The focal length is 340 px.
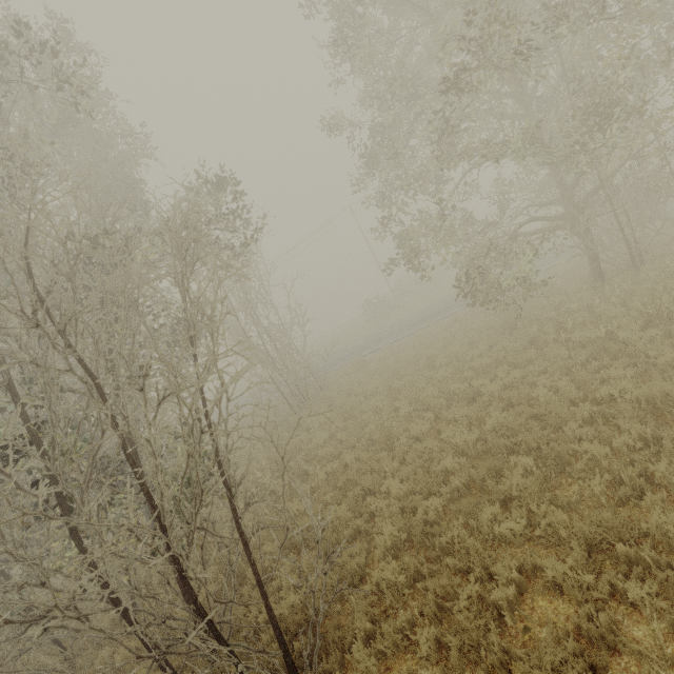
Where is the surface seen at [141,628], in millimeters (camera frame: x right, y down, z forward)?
(-2234, 3330, 3854)

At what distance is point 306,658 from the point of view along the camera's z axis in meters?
4.73

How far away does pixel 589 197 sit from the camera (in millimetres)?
12219

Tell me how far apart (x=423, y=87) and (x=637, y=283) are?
973 cm

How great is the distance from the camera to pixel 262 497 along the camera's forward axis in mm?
10977

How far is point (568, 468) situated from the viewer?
6051 millimetres

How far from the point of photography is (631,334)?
28.5 ft

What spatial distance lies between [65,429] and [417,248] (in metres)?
12.8

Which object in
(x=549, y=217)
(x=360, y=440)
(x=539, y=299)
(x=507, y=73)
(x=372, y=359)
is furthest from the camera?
(x=372, y=359)

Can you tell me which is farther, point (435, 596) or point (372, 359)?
point (372, 359)

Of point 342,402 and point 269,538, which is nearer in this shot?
point 269,538

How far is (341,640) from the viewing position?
5.26 metres

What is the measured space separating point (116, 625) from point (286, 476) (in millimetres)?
5294

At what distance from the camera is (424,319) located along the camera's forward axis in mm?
23062

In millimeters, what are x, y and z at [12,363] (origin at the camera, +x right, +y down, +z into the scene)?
(-3466, 287, 3596)

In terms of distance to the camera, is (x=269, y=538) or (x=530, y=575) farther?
(x=269, y=538)

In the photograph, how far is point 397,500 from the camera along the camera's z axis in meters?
7.23

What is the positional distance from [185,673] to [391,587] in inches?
142

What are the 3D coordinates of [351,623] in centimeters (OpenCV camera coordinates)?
(22, 445, 522)

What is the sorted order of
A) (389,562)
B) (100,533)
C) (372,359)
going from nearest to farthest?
(100,533) < (389,562) < (372,359)

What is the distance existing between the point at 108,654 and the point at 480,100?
17933 millimetres

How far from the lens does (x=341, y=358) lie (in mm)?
24875

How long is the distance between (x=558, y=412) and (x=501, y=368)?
3553mm
